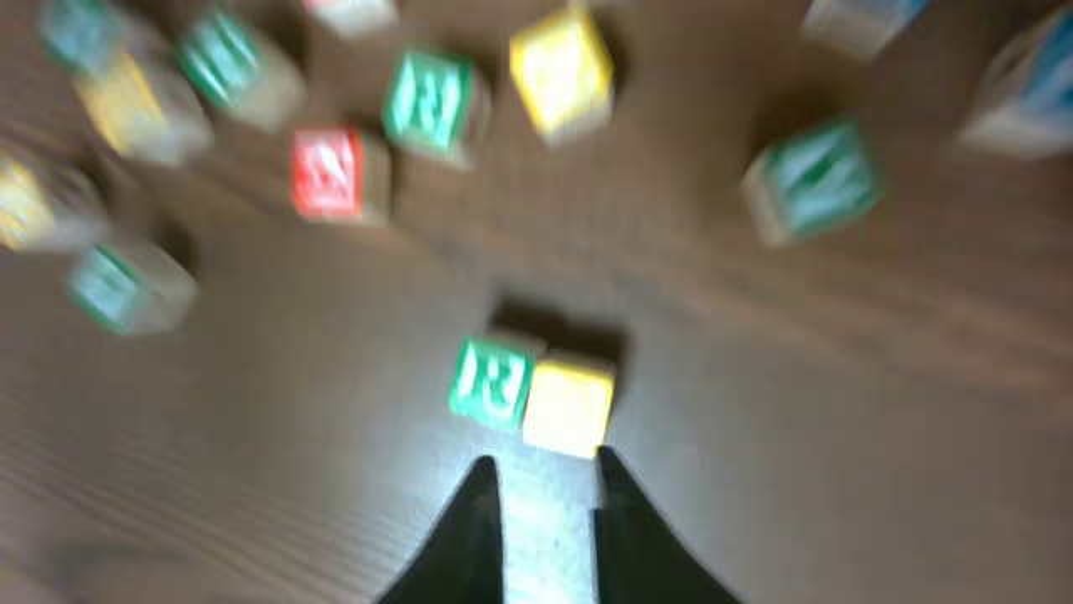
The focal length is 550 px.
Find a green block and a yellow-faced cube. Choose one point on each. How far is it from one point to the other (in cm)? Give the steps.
Green block: pixel (493, 376), depth: about 21.0 cm
Yellow-faced cube: pixel (572, 391), depth: about 20.3 cm
Difference in the image plane: about 3.0 cm
Depth difference = 21.0 - 20.3 = 0.7 cm
Distance = sqrt(difference in the image plane^2 + depth difference^2) = sqrt(3.0^2 + 0.7^2) = 3.1 cm
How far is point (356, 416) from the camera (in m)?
0.256
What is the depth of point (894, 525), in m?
0.213
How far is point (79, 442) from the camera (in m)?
0.289
